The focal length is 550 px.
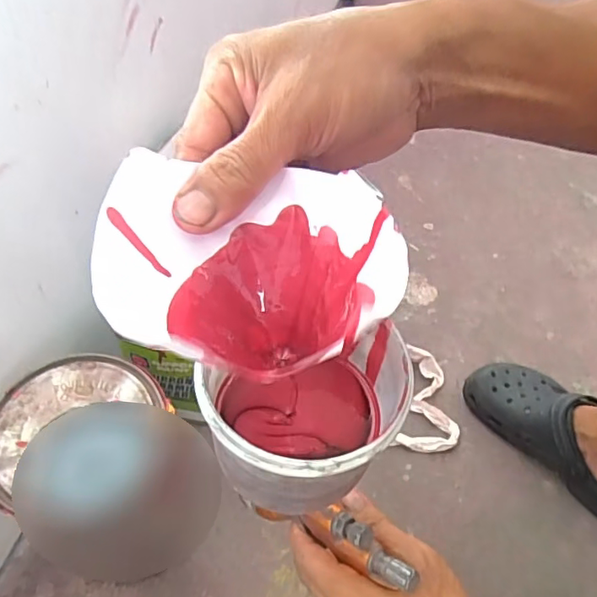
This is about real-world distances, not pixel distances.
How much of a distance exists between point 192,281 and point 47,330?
1.285 ft

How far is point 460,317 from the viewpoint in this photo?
84.9 cm

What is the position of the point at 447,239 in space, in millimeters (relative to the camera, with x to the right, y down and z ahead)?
(251, -97, 944)

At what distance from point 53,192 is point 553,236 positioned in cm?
79.2

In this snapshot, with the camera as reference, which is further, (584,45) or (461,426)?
(461,426)

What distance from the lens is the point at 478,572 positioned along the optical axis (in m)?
0.601

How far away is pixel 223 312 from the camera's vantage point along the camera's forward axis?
24.9 cm

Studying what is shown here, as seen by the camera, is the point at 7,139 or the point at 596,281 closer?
the point at 7,139

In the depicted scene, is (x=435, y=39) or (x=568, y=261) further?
(x=568, y=261)

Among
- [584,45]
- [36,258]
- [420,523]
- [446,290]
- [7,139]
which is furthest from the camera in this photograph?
[446,290]

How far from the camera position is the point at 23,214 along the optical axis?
50.4 centimetres

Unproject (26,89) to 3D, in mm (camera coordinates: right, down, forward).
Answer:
(-225, -171, 471)

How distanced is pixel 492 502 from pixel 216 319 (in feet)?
1.821

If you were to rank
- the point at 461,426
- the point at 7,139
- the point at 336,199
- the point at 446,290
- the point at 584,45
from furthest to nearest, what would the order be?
the point at 446,290, the point at 461,426, the point at 7,139, the point at 584,45, the point at 336,199

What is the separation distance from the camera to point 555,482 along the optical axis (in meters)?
0.687

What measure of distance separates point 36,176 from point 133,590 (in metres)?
0.439

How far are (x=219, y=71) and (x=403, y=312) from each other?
634 mm

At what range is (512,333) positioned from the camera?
83.7cm

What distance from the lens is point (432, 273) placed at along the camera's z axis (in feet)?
2.962

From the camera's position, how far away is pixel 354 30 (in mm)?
240

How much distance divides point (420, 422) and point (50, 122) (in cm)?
54.5

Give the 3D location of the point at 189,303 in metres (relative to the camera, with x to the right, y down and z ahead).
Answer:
(-0.048, 0.003, 0.243)

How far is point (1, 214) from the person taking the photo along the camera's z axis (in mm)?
476
